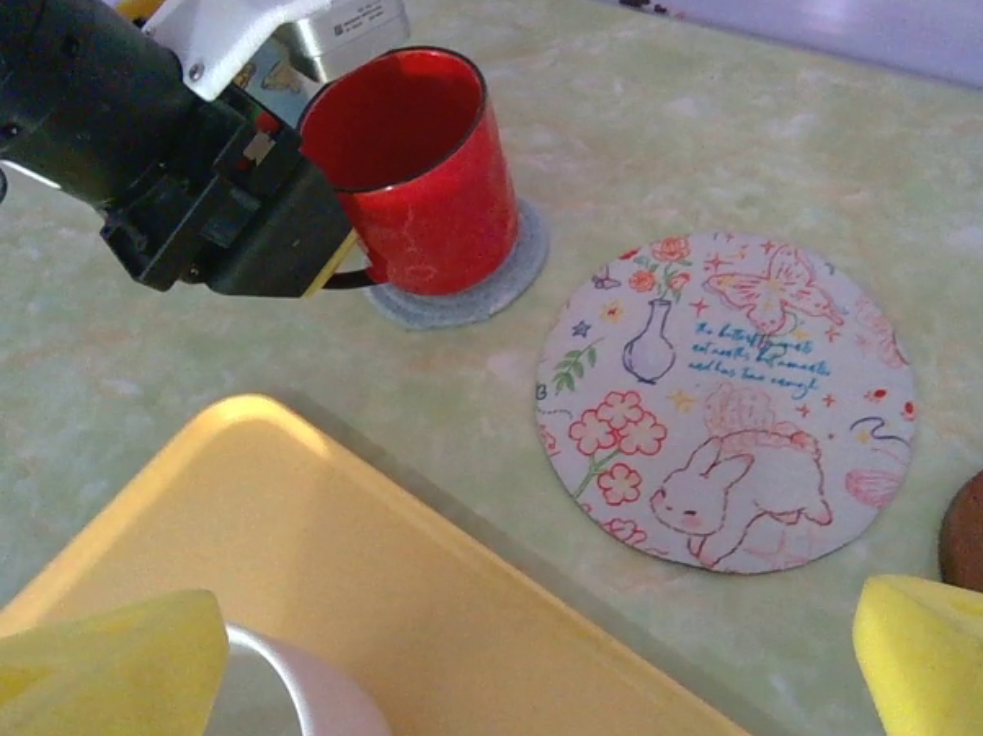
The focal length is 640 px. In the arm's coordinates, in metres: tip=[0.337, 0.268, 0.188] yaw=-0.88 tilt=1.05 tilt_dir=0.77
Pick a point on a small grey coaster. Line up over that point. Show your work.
Small grey coaster: at (490, 286)
Spot straight below the gripper: (604, 727)
Error right in the image: about -0.045 m
Error up in the image: about 0.210 m
Image right, in the arm's axes = (cos(yaw), sin(yaw)) = (cos(-0.88), sin(-0.88)) = (0.637, -0.771)
Image up, in the arm's axes = (-sin(yaw), cos(yaw)) = (0.771, 0.637)
Move = error right * image right + error up * image up = -0.045 * (0.637, -0.771) + 0.210 * (0.771, 0.637) = (0.133, 0.168) m
Goal = tip + move = (0.337, 0.268) + (0.133, 0.168) = (0.470, 0.436) m
Distance to move = sqrt(0.133^2 + 0.168^2) = 0.214 m
Lined up before moving (within 0.02 m)? 0.214 >= 0.02, so no
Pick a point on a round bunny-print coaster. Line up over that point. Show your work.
Round bunny-print coaster: at (727, 405)
Spot straight below the gripper: (604, 727)
Error right in the image: about 0.067 m
Error up in the image: about 0.128 m
Image right, in the arm's axes = (cos(yaw), sin(yaw)) = (cos(-0.88), sin(-0.88)) = (0.637, -0.771)
Image up, in the arm's axes = (-sin(yaw), cos(yaw)) = (0.771, 0.637)
Move = error right * image right + error up * image up = 0.067 * (0.637, -0.771) + 0.128 * (0.771, 0.637) = (0.141, 0.030) m
Goal = tip + move = (0.337, 0.268) + (0.141, 0.030) = (0.478, 0.298) m
Distance to move = sqrt(0.141^2 + 0.030^2) = 0.144 m
Lined up before moving (within 0.02 m)? 0.144 >= 0.02, so no
